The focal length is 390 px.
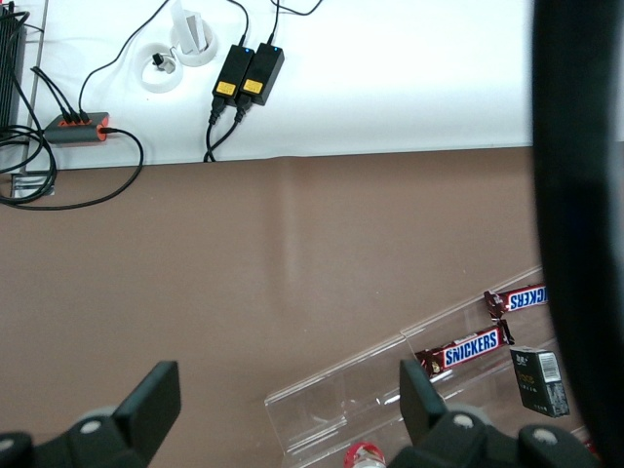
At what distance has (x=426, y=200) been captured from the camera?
2.110 feet

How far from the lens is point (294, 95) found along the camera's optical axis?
2.198 ft

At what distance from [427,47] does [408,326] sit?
19.39 inches

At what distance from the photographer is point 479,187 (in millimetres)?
649

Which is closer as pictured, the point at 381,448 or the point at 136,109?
the point at 381,448

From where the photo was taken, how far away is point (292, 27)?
0.715 meters

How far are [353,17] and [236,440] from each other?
0.733 m

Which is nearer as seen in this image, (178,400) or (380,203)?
(178,400)

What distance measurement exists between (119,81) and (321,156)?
373 millimetres

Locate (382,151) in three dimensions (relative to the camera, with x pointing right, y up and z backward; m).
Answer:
(0.115, 0.141, -0.685)

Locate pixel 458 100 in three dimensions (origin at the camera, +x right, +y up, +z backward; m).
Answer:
(0.241, 0.224, -0.667)

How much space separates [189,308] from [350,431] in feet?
0.946

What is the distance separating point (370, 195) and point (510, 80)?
0.316m

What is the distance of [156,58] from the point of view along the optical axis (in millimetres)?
676

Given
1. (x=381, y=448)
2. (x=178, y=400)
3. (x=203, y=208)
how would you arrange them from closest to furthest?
(x=178, y=400) → (x=381, y=448) → (x=203, y=208)

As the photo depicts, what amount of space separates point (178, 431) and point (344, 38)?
2.297ft

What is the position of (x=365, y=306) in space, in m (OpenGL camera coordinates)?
(0.071, -0.114, -0.583)

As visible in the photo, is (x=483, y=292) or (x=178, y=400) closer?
(x=178, y=400)

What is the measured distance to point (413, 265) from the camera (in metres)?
0.601

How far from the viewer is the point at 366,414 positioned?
53.4 cm

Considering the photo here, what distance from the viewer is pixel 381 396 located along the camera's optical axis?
544 mm

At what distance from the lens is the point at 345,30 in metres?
0.715

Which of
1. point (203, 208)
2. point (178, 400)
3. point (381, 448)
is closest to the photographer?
point (178, 400)
